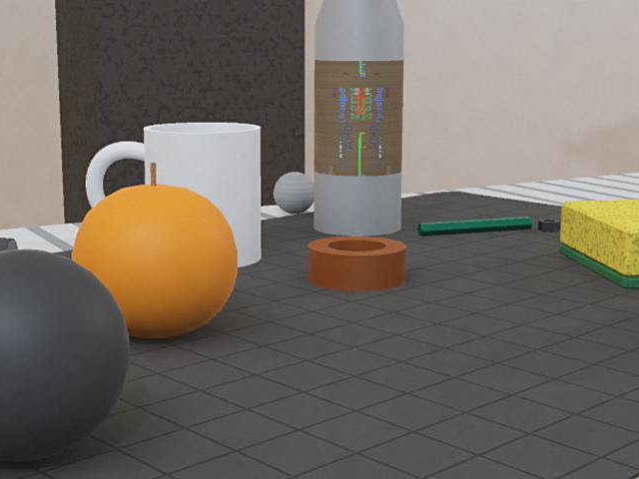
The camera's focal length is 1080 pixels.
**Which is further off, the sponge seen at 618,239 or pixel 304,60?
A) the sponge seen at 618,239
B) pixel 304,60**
B

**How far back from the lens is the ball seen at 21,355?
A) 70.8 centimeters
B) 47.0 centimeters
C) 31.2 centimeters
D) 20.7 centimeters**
C

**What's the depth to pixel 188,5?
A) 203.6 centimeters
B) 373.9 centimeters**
A

